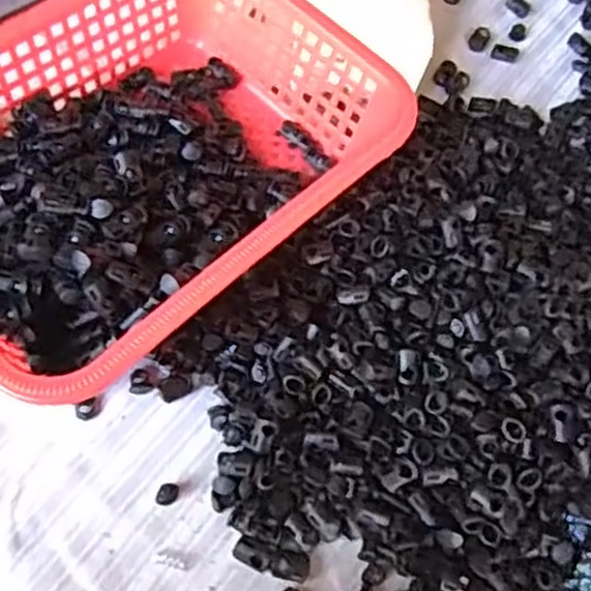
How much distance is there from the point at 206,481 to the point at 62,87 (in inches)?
10.77

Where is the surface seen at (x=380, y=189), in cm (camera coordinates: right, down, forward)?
(5.4, -6.8, 48.4)

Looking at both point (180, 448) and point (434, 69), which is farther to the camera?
point (434, 69)

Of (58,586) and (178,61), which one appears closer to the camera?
(58,586)

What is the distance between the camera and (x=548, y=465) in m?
0.406

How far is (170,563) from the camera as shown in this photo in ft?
1.307

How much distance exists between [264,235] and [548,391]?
17.3 cm

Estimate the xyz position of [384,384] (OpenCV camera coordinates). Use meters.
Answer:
(0.049, 0.049, 0.430)

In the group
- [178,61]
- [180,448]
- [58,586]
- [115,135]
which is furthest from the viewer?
[178,61]

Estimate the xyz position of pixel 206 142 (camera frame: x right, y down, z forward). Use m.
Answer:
(-0.059, -0.102, 0.489)

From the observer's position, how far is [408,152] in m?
0.500

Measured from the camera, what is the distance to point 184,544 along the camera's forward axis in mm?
403

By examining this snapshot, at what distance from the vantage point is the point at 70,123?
1.524ft

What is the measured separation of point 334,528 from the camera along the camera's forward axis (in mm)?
407

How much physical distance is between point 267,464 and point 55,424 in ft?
0.395

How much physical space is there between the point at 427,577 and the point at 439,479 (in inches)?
1.88

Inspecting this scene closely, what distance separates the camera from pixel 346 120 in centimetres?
50.1

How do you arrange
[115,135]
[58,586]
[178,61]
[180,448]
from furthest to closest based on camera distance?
[178,61] → [115,135] → [180,448] → [58,586]

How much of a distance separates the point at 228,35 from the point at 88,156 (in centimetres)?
15.1

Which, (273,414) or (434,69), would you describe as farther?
(434,69)

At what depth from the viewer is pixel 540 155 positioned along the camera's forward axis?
530 mm

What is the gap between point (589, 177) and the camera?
1.774ft

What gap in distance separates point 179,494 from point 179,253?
134 mm
